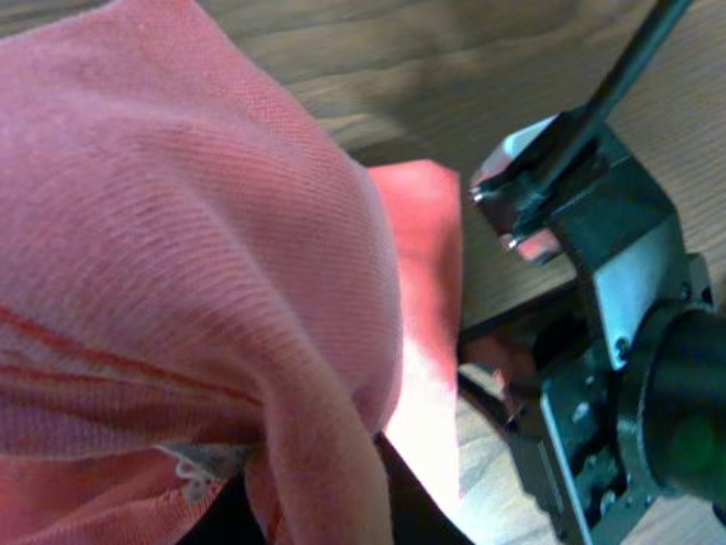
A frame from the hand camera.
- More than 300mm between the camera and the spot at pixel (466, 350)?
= no
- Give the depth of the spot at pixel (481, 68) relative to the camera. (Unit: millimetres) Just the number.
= 268
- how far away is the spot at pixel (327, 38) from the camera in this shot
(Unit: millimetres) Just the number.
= 240
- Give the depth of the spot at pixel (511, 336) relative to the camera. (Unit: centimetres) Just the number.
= 16.9
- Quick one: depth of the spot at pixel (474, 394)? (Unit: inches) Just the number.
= 8.9
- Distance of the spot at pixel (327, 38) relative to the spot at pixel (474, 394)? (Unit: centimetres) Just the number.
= 18.3
